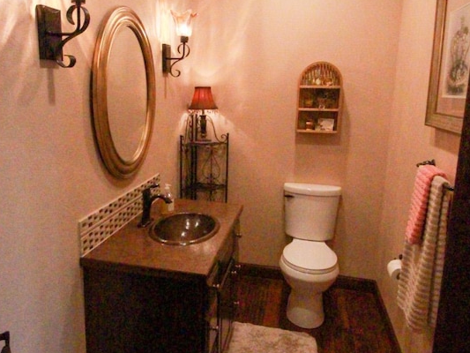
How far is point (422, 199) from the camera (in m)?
1.53
